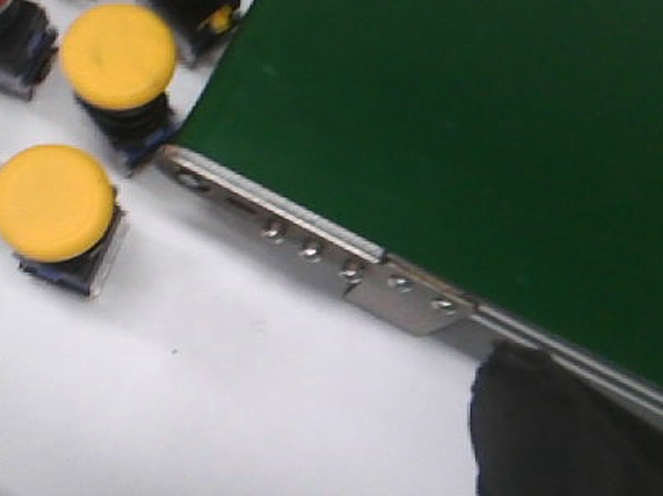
The green conveyor belt sits on which side of the fingers, left or right?
Options: right | left
Answer: right
Tell me whether the jaws would still fall short of the yellow button seen at (53,191) once pushed 30 cm along their axis.
Options: No | Yes
Answer: No
Side of the yellow button seen at (53,191) with respect to the end effector: left or right?
Options: right | left
Answer: left
What's the remaining forward stroke to the green conveyor belt?
Options: 17.4 cm | 6.4 cm | 10.6 cm | 28.7 cm
Answer: 17.4 cm
